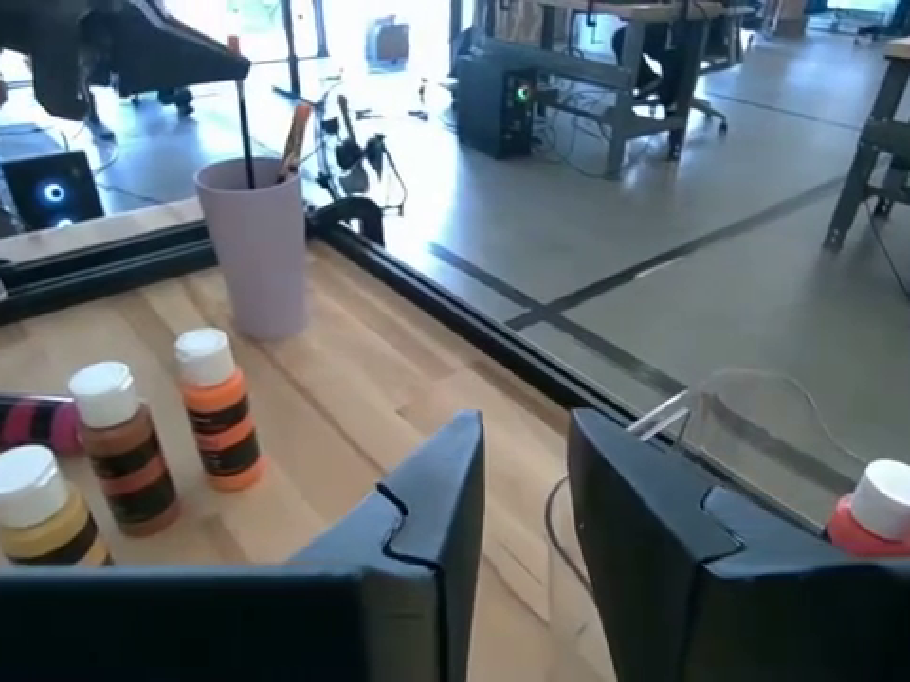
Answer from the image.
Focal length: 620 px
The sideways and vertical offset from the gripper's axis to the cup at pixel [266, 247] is 173 mm to the left and 45 mm down.
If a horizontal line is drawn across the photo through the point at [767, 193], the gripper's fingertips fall below it.
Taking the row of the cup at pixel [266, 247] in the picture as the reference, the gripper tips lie below it.
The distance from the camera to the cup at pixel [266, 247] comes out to 463 mm.
